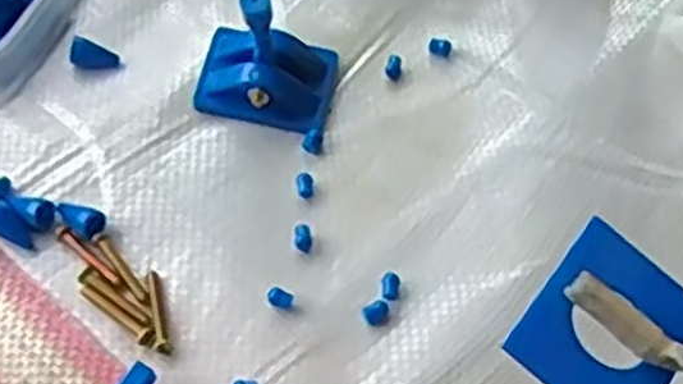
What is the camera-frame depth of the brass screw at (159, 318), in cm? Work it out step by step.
Opposite edges: (155, 270), (164, 355)
True span across the line of sight ≈ 2.5 cm
Span in the image = √((164 - 155)² + (355 - 270)²) = 85 px
Focal length ≈ 960 px
Distance = focal length · true span / span in the image = 960 · 2.5 / 85 = 28.2 cm
